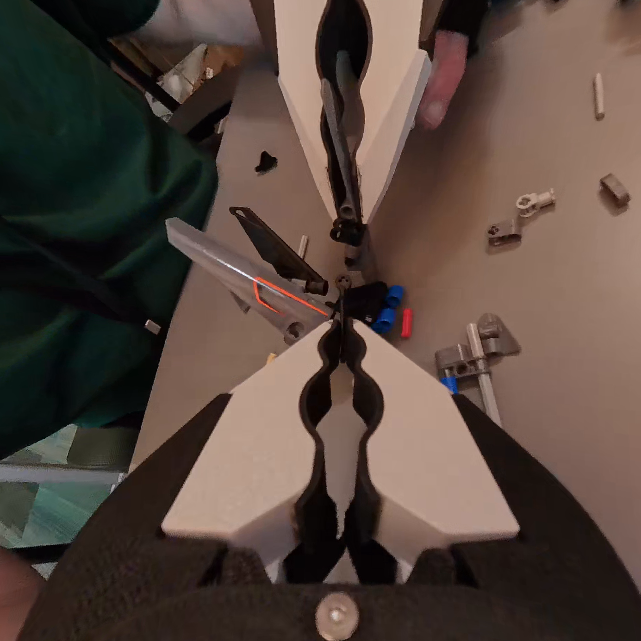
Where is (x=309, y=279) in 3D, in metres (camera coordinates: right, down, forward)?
(-0.004, -0.018, 0.183)

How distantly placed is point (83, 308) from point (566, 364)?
1.046 feet

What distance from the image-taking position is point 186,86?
236.4cm

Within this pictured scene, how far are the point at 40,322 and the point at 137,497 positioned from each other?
27.1 centimetres

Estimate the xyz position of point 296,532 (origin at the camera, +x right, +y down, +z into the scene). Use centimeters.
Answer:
(-0.4, 4.1, 6.8)

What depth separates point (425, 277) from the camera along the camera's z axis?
0.668ft

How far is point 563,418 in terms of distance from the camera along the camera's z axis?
138 millimetres

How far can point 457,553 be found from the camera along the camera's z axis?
0.184 ft

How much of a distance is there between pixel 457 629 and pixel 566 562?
0.079ft

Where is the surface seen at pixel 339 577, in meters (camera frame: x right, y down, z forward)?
(0.010, 0.125, 0.168)

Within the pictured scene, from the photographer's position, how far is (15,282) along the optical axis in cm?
26.7

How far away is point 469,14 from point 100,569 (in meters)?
0.22

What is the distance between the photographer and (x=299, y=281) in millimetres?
188

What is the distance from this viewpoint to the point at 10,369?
0.858 ft

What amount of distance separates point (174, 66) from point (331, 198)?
3.04 m

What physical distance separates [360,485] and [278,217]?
266 millimetres

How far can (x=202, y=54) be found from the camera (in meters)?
2.40

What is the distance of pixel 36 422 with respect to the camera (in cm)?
28.9
